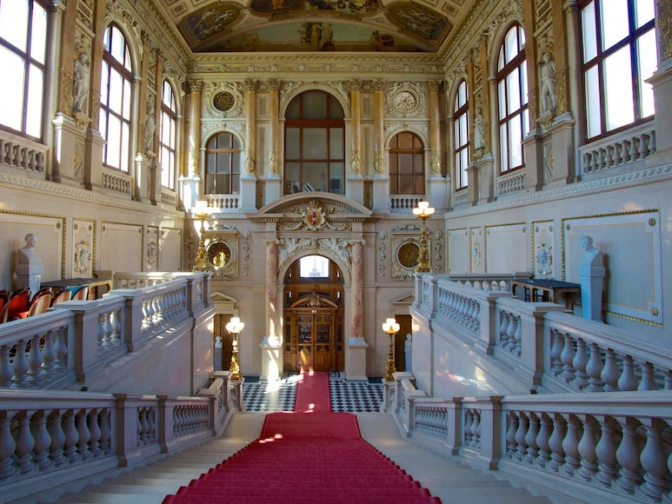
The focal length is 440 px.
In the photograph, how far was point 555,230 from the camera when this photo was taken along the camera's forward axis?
9396 mm

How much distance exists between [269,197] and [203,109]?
4.36m

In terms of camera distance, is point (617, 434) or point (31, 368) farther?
point (31, 368)

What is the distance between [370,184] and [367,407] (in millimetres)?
8276

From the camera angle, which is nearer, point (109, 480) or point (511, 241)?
point (109, 480)

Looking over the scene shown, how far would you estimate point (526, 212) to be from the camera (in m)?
10.7

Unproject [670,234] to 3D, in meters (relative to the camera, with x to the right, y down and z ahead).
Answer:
(4.79, -0.26, 6.52)

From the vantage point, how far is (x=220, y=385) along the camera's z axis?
29.6ft

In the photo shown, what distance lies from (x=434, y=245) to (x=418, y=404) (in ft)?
32.6

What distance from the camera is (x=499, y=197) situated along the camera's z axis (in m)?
12.7

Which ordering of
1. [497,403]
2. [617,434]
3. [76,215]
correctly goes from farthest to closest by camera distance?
[76,215] → [497,403] → [617,434]

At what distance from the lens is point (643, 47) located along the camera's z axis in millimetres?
7539

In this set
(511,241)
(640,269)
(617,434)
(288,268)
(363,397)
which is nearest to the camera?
(617,434)

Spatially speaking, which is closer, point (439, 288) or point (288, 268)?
point (439, 288)

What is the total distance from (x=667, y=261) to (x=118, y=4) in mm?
13385

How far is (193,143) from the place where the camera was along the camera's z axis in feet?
54.5

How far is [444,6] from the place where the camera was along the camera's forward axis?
1477 centimetres

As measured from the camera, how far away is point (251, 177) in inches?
653

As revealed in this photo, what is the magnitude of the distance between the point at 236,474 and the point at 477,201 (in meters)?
12.2

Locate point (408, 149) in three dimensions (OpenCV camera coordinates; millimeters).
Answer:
(2815, -4061, 17389)

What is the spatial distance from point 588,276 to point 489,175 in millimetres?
5998

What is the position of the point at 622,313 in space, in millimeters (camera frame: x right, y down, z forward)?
(4736, 1014, 7483)

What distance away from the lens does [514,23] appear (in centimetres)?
1204
